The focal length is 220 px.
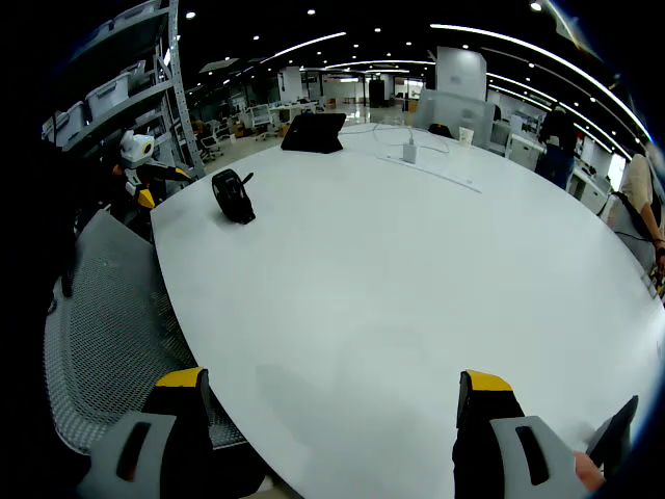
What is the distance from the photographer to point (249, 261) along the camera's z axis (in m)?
0.283

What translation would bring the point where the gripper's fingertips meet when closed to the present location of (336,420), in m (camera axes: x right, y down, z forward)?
(-0.004, 0.064, 0.019)

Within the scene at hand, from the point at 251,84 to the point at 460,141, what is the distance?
6002 millimetres

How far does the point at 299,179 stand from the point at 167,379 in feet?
1.483

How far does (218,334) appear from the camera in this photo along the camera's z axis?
0.679 ft

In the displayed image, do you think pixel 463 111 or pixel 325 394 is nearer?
pixel 325 394

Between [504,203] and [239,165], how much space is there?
73.6 centimetres

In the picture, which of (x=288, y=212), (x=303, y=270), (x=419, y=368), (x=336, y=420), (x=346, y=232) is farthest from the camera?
(x=288, y=212)

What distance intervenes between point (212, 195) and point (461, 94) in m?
1.280

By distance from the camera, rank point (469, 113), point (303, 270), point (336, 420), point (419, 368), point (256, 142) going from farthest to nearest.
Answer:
point (256, 142), point (469, 113), point (303, 270), point (419, 368), point (336, 420)

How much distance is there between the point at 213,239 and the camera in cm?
33.1

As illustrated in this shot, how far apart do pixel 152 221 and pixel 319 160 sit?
0.500 meters

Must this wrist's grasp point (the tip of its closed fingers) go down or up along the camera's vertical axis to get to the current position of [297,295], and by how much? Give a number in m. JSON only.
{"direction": "up", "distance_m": 0.027}

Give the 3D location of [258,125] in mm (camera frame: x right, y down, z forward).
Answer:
(-1604, -2878, 3707)

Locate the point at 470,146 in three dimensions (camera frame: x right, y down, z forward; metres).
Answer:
(0.544, -0.476, 0.672)

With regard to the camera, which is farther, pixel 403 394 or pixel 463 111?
pixel 463 111

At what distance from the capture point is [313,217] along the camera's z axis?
0.342 meters

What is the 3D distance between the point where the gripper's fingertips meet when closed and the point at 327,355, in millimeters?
67

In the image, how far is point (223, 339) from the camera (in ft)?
0.664

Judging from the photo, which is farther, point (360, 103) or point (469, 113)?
point (360, 103)

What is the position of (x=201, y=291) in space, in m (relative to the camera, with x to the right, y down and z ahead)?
(-0.178, 0.037, 0.251)

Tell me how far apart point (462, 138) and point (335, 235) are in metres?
0.784

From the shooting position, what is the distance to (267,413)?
15.0 centimetres

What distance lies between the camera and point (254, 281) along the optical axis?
25.7cm

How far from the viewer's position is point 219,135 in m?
3.884

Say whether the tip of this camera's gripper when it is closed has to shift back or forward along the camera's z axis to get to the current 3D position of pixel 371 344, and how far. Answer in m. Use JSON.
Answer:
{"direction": "forward", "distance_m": 0.066}

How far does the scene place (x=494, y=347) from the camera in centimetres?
17.0
